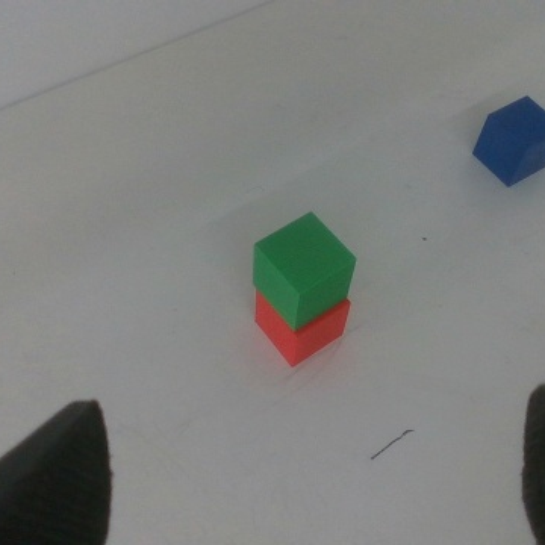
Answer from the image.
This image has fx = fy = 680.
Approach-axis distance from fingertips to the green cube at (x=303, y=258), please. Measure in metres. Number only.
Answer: 0.324
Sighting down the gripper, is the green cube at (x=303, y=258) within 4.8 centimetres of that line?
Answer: no
